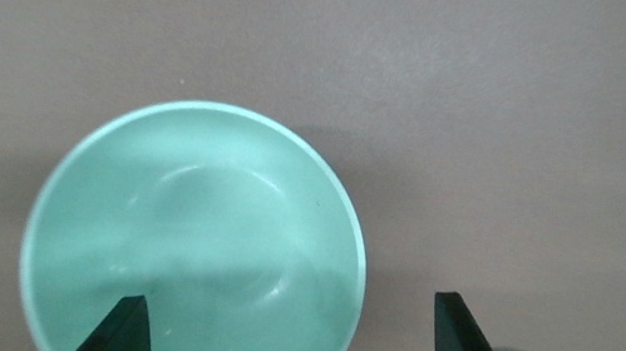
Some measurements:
**Question:** What's the distance to the green bowl located at (x=197, y=207) from the camera position?
**Answer:** About 9.2 in from the camera.

**Question:** so is the green bowl located at (x=197, y=207) left of the tool tip or what
(Y/N)
**Answer:** Y

